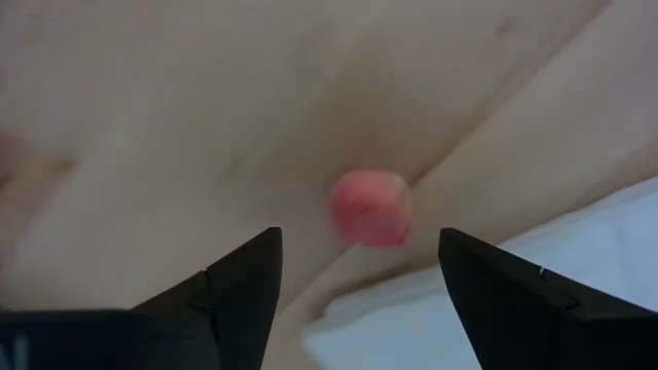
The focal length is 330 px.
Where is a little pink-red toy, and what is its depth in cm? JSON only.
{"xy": [371, 196], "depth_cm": 12.0}
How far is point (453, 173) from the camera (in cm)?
12.1
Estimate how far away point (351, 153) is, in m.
0.12
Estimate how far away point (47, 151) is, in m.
0.12
